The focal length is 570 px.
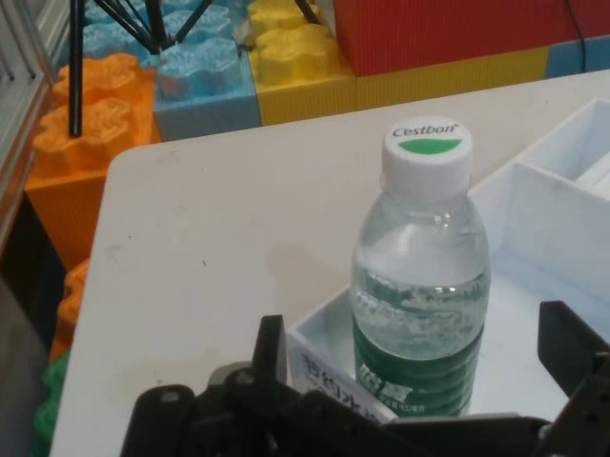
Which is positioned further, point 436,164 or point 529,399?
point 529,399

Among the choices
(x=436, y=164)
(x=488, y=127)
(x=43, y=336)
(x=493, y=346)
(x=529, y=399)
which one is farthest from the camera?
(x=43, y=336)

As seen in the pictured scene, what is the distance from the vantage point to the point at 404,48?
2.667 ft

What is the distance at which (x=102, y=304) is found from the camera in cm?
40.6

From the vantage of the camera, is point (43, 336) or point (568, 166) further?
point (43, 336)

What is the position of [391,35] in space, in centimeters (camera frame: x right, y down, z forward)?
(11.6, -26.4, 79.7)

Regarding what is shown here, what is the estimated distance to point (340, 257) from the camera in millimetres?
422

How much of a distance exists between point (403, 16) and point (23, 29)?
1.678ft

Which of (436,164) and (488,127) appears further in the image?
(488,127)

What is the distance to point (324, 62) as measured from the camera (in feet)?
2.712

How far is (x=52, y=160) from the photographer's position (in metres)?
0.684

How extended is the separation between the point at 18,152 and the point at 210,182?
308 millimetres

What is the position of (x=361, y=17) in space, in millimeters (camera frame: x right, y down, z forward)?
(73, -281, 774)

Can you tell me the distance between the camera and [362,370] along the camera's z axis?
0.269 m

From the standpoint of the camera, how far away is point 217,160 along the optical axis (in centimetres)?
53.2

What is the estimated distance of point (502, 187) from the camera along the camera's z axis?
36.8cm

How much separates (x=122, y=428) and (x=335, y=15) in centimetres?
71.7

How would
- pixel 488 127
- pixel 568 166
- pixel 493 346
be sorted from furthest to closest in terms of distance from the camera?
pixel 488 127, pixel 568 166, pixel 493 346

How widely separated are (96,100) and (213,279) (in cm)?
48.2

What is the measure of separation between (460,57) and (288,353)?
67.1cm

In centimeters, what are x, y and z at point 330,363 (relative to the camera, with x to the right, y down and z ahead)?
(1.0, 6.1, 25.8)

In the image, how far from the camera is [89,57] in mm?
892
